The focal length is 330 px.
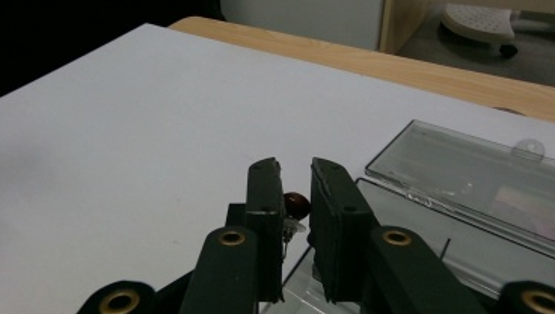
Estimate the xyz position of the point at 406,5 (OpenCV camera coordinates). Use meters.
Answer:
(0.557, -0.656, 1.448)

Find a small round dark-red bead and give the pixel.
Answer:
[294, 204]

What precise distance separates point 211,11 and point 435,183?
1.41 m

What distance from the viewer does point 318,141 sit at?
310mm

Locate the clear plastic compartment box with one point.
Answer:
(472, 187)

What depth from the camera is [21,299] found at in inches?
8.58

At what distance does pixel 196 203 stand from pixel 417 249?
22.5 cm

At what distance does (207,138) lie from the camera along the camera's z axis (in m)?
0.33

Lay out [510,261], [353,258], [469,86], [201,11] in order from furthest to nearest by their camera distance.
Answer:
[201,11] → [469,86] → [510,261] → [353,258]

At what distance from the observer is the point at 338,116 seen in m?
0.33

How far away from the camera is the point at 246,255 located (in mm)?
63

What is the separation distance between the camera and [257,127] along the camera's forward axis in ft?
1.09

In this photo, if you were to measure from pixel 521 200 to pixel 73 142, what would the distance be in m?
0.41

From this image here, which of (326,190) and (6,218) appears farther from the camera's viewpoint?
(6,218)

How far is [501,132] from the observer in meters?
0.30

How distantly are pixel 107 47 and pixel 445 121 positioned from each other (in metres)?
0.50

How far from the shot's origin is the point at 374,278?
6.5cm

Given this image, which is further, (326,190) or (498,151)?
(498,151)

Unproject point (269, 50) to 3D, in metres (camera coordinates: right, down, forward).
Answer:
(-0.013, -0.158, 0.492)
